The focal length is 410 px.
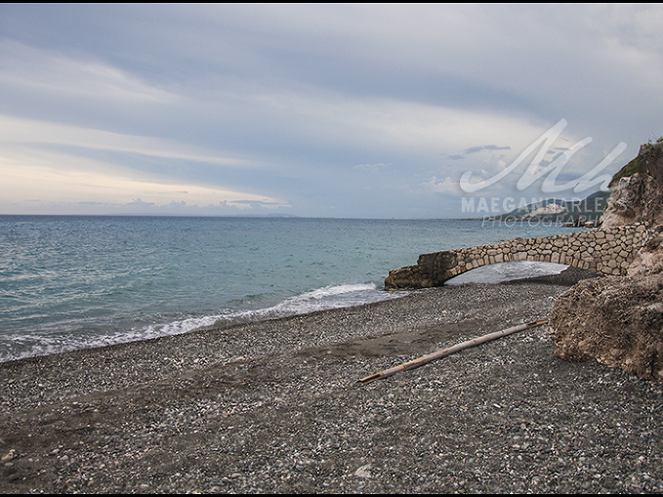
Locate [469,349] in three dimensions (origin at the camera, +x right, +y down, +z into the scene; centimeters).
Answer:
(276, 202, 827)

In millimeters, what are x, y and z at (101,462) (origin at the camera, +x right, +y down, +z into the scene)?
(-2859, 2654, 4972)

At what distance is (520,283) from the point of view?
19.5 metres

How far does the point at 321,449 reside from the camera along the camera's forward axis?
197 inches

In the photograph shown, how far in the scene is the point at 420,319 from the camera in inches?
504

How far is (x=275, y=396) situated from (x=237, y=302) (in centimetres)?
1030

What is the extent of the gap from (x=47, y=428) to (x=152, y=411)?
4.82 feet

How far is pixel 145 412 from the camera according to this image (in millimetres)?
6334

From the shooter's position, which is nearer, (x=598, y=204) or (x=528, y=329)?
(x=528, y=329)

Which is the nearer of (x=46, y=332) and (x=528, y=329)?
(x=528, y=329)

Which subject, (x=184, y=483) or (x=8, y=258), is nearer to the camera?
(x=184, y=483)

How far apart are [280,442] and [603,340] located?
4915 mm

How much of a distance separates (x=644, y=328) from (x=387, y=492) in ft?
13.5

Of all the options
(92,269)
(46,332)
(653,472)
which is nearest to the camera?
(653,472)

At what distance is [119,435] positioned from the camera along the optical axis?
5.63 metres

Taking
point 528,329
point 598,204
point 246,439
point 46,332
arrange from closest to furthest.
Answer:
point 246,439 < point 528,329 < point 46,332 < point 598,204

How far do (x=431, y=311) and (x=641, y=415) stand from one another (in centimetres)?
882

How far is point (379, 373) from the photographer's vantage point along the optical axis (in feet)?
23.6

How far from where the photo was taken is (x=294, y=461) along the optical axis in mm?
4800

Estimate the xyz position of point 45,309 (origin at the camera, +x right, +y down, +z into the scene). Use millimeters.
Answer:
(-10304, 2188, 14378)

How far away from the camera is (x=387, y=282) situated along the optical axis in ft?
67.5

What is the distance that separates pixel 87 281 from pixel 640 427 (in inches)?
855

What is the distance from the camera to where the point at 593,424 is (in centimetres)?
506
